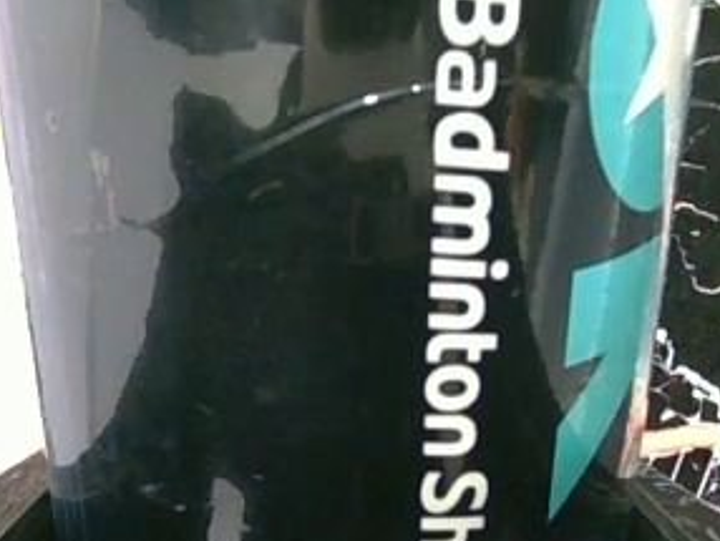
<question>How much deeper does the spot at (x=1, y=434) sit in the image than the spot at (x=250, y=247) (centimeters)? Tell me briefly.</question>
<answer>Estimated 34.2 centimeters.</answer>
<question>I want to know how far the spot at (x=76, y=418) is from the camera. (in centimeters) Tell me briefly.</question>
<answer>9.3 centimeters, roughly.</answer>
<question>What distance separates the spot at (x=250, y=247) from the spot at (x=519, y=74) (centimeters)? Tell me briefly.</question>
<answer>Close to 2.6 centimeters.</answer>
<question>Say the depth of the spot at (x=265, y=459). (in centimeters) Tell me briefly.</question>
<answer>Somewhere near 8.5 centimeters.</answer>
